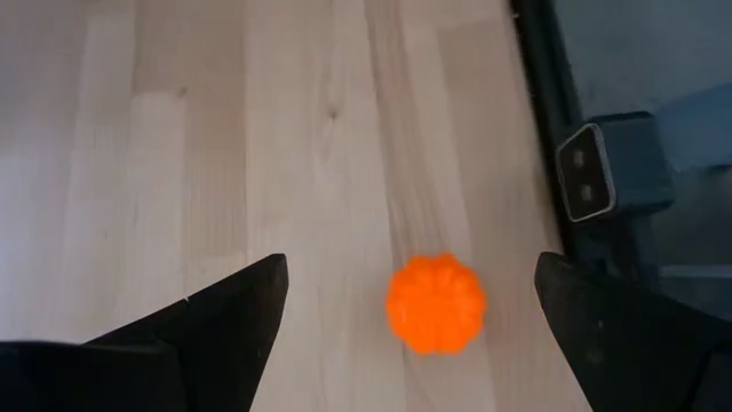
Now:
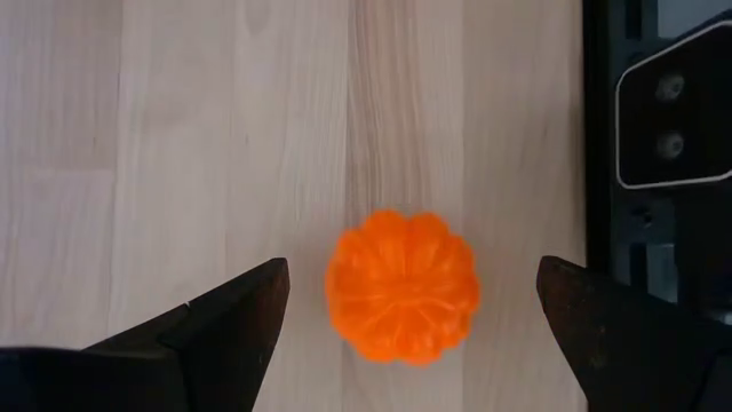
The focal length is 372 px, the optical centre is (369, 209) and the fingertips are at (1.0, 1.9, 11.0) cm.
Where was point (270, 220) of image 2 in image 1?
[346, 272]
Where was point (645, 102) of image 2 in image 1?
[570, 167]
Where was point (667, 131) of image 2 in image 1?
[582, 184]
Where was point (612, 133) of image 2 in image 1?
[561, 187]
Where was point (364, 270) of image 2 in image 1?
[408, 292]
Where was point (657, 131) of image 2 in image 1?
[578, 184]
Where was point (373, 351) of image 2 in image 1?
[419, 345]
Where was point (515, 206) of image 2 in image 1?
[506, 243]
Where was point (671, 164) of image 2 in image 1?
[590, 203]
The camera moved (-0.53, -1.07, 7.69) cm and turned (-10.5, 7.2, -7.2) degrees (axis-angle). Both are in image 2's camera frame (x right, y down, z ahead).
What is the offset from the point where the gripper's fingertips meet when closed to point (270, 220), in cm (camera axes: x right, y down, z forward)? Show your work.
Match in image 1: (346, 272)
Lens distortion: small, but the point shifts too little to triangulate reliably
Estimated depth: about 14.6 cm
Right of the camera = (x - centre x) * depth / focal length = (270 - 369) * 14.6 / 372 = -3.9 cm
Down from the camera = (y - centre y) * depth / focal length = (220 - 209) * 14.6 / 372 = 0.4 cm
Offset = (right, down, depth) - fingertips = (-3.9, 0.4, 14.6) - (1.0, 1.9, 11.0) = (-4.9, -1.5, 3.6) cm
Between the fingers? no
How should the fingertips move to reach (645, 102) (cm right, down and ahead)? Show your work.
Match in image 1: (570, 167)
Lens distortion: small
Corrected for the turn = (570, 167) rotated by (10.5, -7.2, 7.2) degrees = (526, 123)
Shift in x = 526 - 645 = -119 px
Pixels from centre = 526 - 369 = 157 px
Depth = (focal length * move right - pixels from centre * move ahead) / shift = (372 * (-0.53) - 157 * 7.69) / (-119) = (-197.16 - 1207.33) / (-119) = -1404.49 / (-119) = 11.8 cm
Right of the camera: about 8.9 cm
Down from the camera: about -3.5 cm
Offset = (right, down, depth) - fingertips = (8.9, -3.5, 11.8) - (1.0, 1.9, 11.0) = (7.9, -5.4, 0.8) cm
Between the fingers? no
